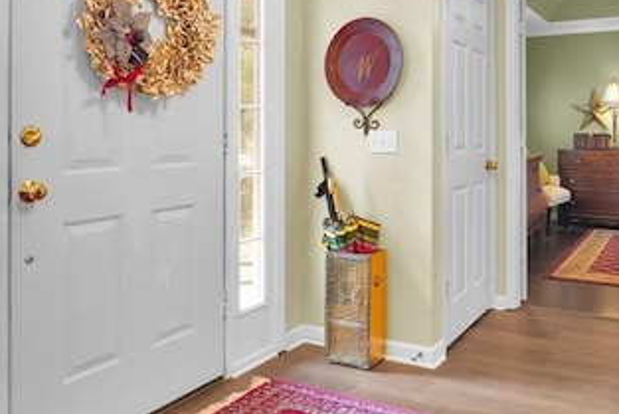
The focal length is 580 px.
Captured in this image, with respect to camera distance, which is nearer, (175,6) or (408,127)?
(175,6)

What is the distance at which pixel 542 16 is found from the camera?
718cm

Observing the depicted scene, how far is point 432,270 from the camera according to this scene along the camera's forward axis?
3009mm

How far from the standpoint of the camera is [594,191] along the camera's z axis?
22.0 feet

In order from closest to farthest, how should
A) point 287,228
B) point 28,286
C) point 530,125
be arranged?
1. point 28,286
2. point 287,228
3. point 530,125

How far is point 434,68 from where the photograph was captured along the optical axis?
2.87 meters

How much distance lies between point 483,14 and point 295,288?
6.77 feet

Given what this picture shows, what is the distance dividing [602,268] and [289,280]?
9.81 feet

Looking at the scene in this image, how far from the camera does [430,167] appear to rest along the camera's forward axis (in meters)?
2.92

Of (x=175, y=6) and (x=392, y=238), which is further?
(x=392, y=238)

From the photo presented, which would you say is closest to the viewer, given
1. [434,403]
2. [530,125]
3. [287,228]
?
[434,403]

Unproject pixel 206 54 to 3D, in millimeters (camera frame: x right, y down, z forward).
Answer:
(-434, -667, 2547)

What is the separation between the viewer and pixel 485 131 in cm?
367

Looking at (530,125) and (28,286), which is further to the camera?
(530,125)

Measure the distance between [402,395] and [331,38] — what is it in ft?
6.05

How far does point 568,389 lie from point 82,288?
212cm

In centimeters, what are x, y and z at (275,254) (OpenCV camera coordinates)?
(-16, 24, 321)

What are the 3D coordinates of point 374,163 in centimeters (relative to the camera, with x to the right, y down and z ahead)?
(36, -24, 309)

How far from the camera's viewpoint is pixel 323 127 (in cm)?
325

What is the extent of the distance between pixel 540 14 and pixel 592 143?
1.87 metres

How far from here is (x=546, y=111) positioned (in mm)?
7789

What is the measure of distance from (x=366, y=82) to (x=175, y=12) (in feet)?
3.45

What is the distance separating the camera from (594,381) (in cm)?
273
